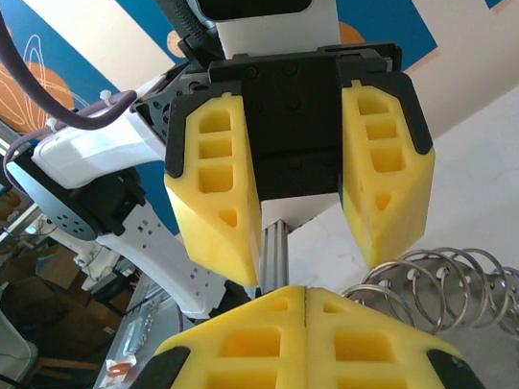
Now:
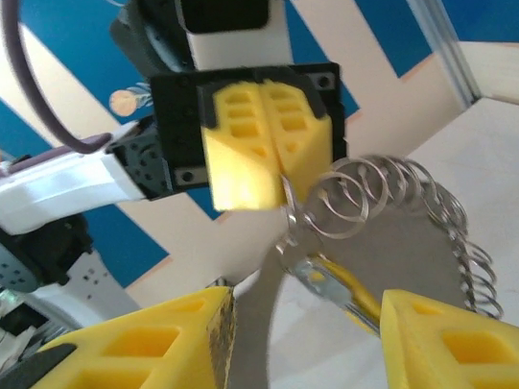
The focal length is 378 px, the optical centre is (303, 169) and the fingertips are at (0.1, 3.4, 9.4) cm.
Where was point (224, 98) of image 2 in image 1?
[198, 123]
